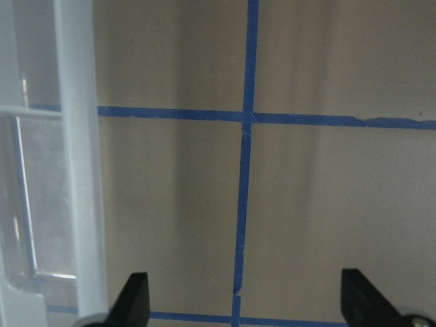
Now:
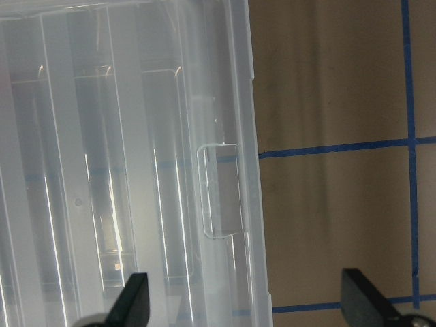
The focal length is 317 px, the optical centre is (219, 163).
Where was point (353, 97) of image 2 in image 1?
[166, 39]
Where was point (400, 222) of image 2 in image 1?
[222, 225]
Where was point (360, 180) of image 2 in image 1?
[171, 162]
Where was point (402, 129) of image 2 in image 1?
[237, 96]
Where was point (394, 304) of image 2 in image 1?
[207, 323]
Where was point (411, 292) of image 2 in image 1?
[230, 312]
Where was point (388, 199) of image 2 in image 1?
[208, 192]
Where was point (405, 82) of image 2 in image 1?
[245, 24]
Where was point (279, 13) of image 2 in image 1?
out of view
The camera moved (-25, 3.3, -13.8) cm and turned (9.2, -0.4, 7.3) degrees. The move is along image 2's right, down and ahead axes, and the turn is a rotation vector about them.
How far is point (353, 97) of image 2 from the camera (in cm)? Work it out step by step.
Same point in image 1: (166, 39)
Lens distortion: small
With the camera's turn undone = (166, 39) rotated by (-9.2, 0.4, -7.3) degrees = (159, 102)
Shift in x = 159 - 353 = -194 px
Pixels from centre = 159 - 219 = -60 px
Depth = (focal length * move right - pixels from centre * move ahead) / shift = (317 * (-25) - (-60) * (-13.8)) / (-194) = (-7925 - 828) / (-194) = -8753 / (-194) = 45.1 cm
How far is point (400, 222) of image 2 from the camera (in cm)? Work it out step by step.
Same point in image 1: (222, 225)
Lens distortion: small
With the camera's turn undone = (222, 225) rotated by (-9.2, 0.4, -7.3) degrees = (236, 279)
Shift in x = 236 - 400 = -164 px
Pixels from centre = 236 - 219 = 17 px
Depth = (focal length * move right - pixels from centre * move ahead) / shift = (317 * (-25) - 17 * (-13.8)) / (-164) = (-7925 - (-234.6)) / (-164) = -7690.4 / (-164) = 46.9 cm
